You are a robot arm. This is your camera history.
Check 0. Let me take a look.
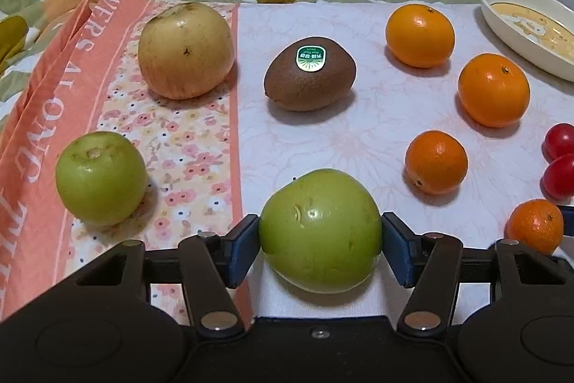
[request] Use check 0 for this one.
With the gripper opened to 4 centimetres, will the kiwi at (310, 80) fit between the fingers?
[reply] No.
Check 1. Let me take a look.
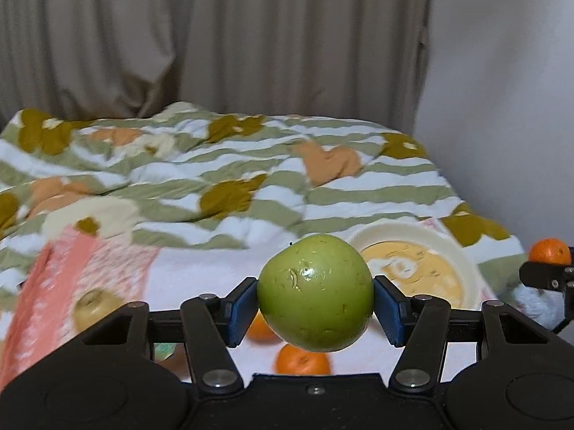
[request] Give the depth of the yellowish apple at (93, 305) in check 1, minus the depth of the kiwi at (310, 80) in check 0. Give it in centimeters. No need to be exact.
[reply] 7 centimetres.
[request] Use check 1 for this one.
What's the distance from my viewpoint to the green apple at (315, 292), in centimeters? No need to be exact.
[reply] 12 centimetres.
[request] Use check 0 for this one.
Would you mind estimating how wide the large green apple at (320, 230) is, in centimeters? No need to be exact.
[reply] 5 centimetres.
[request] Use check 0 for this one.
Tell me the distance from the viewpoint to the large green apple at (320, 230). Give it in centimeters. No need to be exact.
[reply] 13 centimetres.
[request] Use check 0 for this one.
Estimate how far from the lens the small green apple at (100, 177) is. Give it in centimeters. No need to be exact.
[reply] 15 centimetres.
